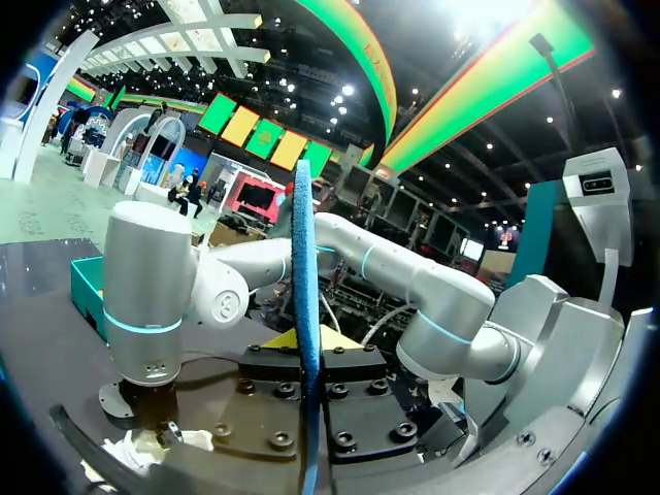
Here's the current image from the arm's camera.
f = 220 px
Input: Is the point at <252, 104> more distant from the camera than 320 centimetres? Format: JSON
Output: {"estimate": true}
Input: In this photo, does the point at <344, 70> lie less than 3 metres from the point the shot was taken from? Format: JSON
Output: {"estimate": false}
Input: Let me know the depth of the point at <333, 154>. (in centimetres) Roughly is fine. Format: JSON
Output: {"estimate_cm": 698}
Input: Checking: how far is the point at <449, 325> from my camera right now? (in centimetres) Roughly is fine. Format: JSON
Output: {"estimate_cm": 27}
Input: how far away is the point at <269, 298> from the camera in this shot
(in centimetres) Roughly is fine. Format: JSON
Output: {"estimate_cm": 322}
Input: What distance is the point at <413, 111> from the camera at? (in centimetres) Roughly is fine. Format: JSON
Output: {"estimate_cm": 462}
